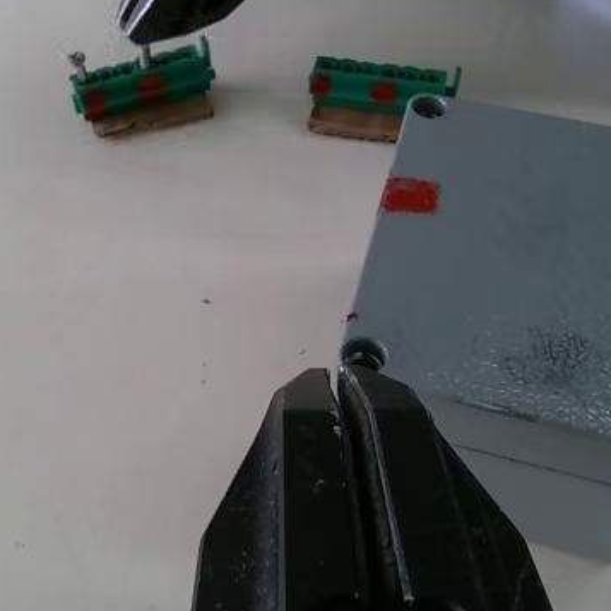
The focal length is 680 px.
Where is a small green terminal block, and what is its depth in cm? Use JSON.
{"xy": [156, 89], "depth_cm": 22.6}
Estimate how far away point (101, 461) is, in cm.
16.9
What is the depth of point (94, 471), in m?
0.168
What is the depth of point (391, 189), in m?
0.138
